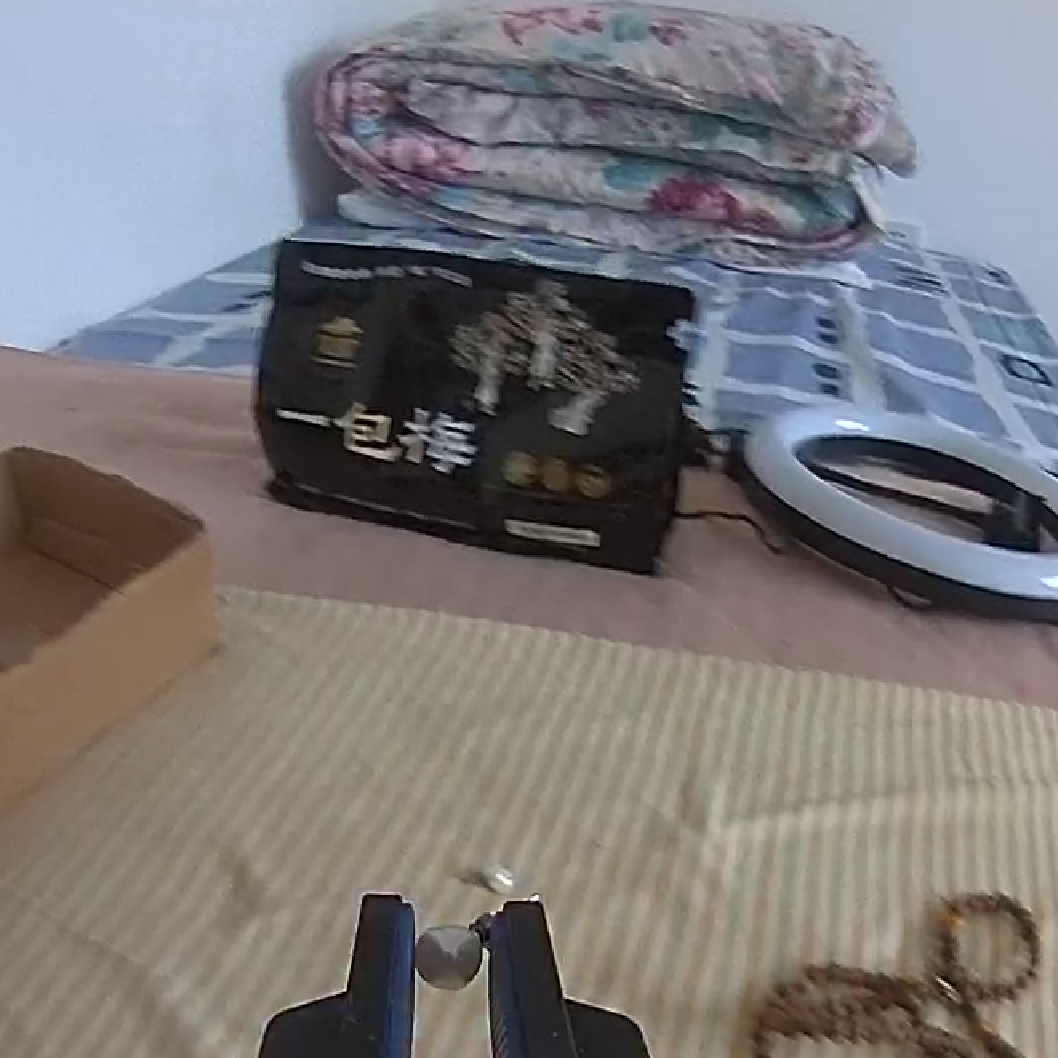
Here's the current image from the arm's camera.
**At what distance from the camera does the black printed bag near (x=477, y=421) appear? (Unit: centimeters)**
50.5 cm

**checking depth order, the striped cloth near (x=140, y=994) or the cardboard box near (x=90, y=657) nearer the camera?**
The striped cloth

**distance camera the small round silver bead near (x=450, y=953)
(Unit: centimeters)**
12.5 cm

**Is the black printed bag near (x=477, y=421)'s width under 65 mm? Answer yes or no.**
No

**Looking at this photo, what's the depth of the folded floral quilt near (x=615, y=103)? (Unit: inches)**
41.1 in

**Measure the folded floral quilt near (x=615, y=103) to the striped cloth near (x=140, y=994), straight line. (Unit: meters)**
1.132 m

